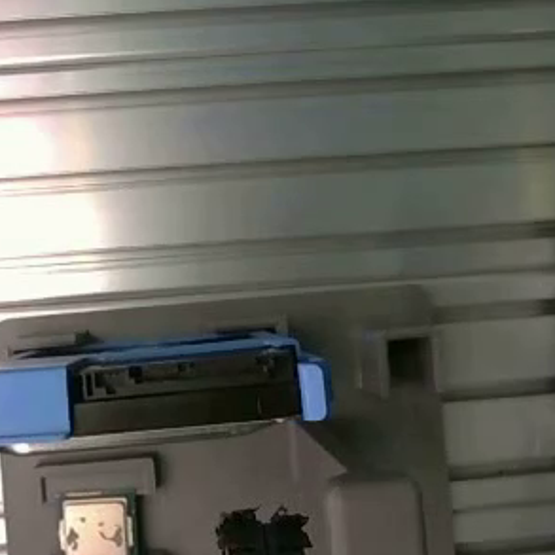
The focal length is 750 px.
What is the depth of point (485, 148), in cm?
38.0
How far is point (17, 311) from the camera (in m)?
0.37
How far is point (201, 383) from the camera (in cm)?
21.8
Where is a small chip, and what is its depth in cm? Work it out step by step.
Pixel: (99, 525)
Edges: (59, 533), (133, 533)
Span in pixels = 133 - 59 = 74 px
Real span ≈ 3.4 cm
Depth = focal length × real span / span in pixels = 750 × 3.4 / 74 = 34.5 cm
